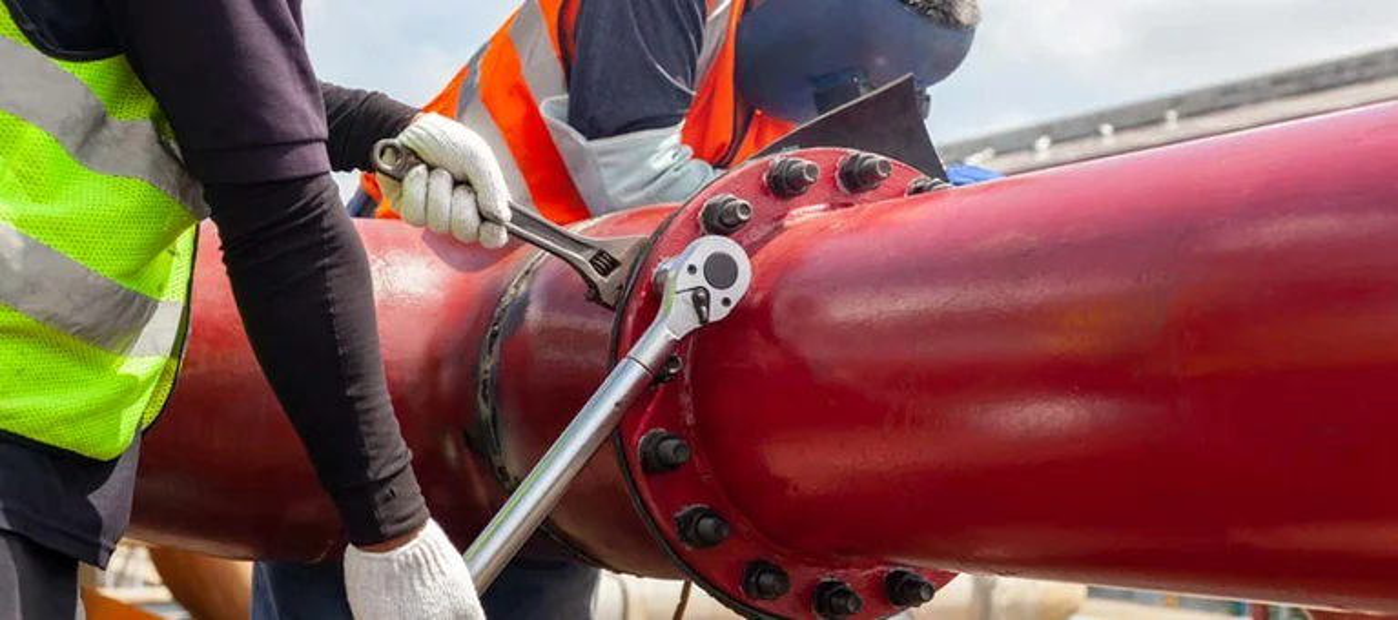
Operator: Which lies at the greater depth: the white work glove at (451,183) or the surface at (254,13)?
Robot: The white work glove at (451,183).
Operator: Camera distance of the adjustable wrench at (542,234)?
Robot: 2.30 metres.
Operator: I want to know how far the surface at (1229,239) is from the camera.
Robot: 1.83 metres.
